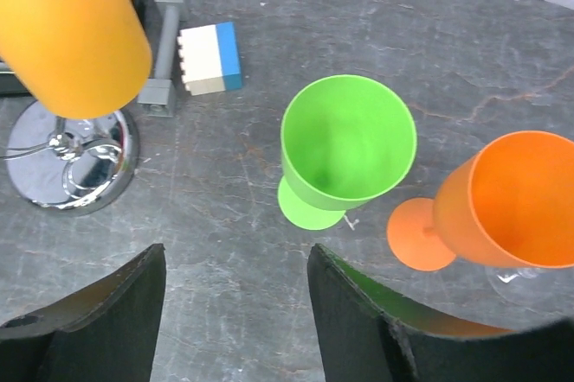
With the orange goblet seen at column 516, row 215 as the goal, is the required motion of the blue-and-white block seen at column 208, row 43 to the left or to the right in the image?
A. left
B. right
B.

To reach the blue-and-white block seen at column 208, row 43, which vertical direction in the picture must the orange goblet travel?
A. up
B. down
A.

Considering only width, is the blue-and-white block seen at column 208, row 43 narrow enough to pass between fingers opened to 14 cm?
A. No
B. Yes
B.

